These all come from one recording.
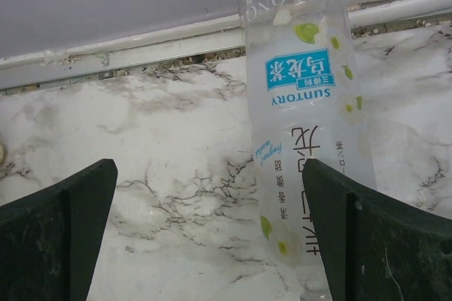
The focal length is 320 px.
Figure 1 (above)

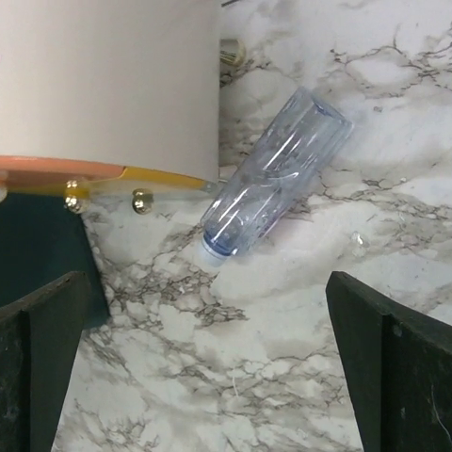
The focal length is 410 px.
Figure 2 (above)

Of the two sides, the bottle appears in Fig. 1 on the right.
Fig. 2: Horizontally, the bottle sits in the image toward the right.
